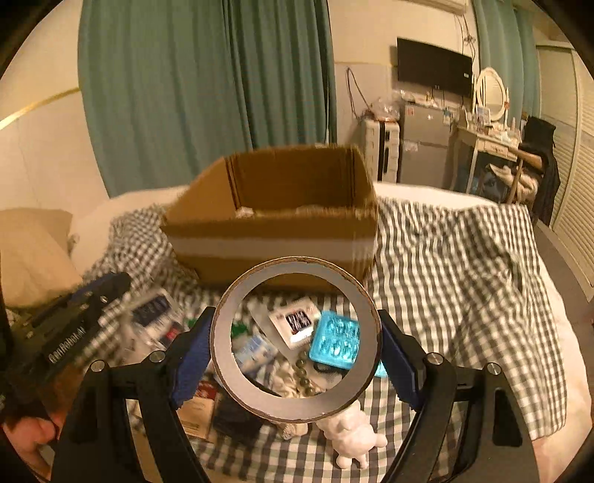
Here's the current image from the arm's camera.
**Along the viewing direction, how far away is the spot at pixel (307, 410)? Give it in meters. Leave out the unit.**
0.10

**Depth estimate for the spot at pixel (459, 253), please. Give it in meters. Leave out the unit.**
0.34

**is the spot at pixel (234, 81) nearer to camera compared to the spot at pixel (433, 149)**
no

**How far from the camera would you say the spot at pixel (152, 88) is? Give it in meters. Leave out the unit.**
0.84

